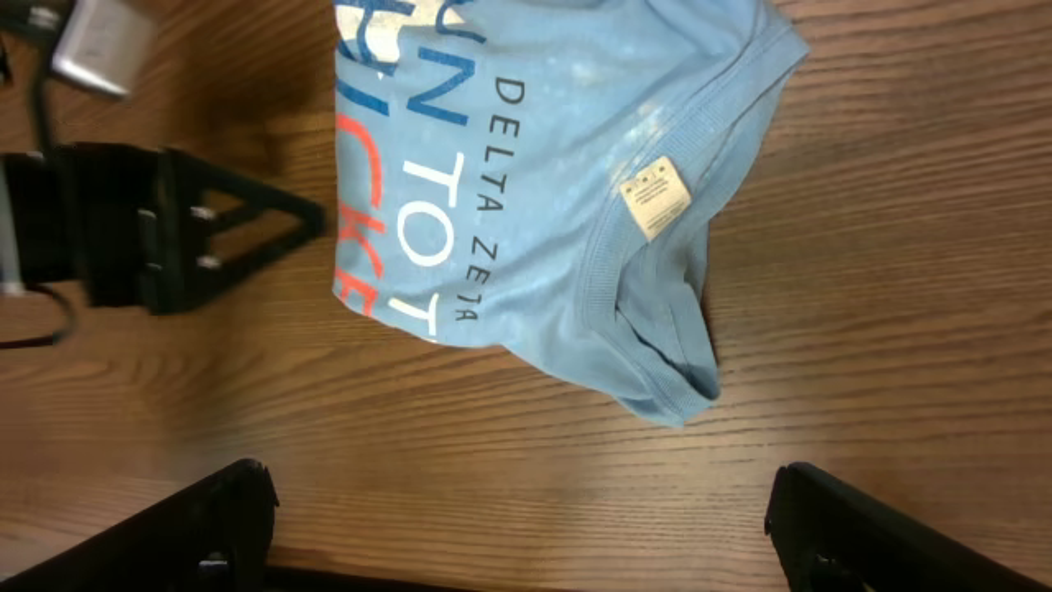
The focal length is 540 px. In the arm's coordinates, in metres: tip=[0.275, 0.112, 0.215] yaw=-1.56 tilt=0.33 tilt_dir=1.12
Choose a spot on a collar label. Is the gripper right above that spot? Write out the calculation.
Collar label: pixel (658, 198)
Where the gripper would land: (635, 256)
Error right in the image: about 0.009 m
Error up in the image: about 0.031 m
Image right, in the arm's axes = (cos(yaw), sin(yaw)) = (cos(-1.56), sin(-1.56)) = (0.011, -1.000)
Image up, in the arm's axes = (-sin(yaw), cos(yaw)) = (1.000, 0.011)
Move = error right * image right + error up * image up = 0.009 * (0.011, -1.000) + 0.031 * (1.000, 0.011) = (0.031, -0.009) m
New position = tip + move = (0.275, 0.112) + (0.031, -0.009) = (0.306, 0.103) m
Distance to move = sqrt(0.031^2 + (-0.009)^2) = 0.032 m
Lined up (within 0.02 m)? 0.032 >= 0.02, so no
